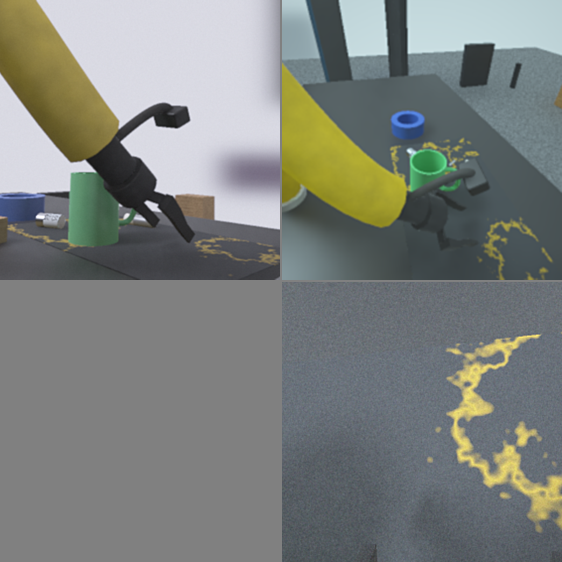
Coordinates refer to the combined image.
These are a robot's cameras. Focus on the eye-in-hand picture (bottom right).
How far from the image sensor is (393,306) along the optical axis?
0.873 ft

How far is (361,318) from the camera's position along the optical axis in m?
0.27

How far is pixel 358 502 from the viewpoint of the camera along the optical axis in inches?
7.78

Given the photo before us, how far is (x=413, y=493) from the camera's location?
193mm

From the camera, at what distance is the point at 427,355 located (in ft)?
0.78

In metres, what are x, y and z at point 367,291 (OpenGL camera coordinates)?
(-0.039, 0.096, -0.279)

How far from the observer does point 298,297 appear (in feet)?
0.96

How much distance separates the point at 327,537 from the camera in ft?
0.63

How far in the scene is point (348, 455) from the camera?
0.699ft

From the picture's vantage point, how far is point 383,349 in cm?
24.8
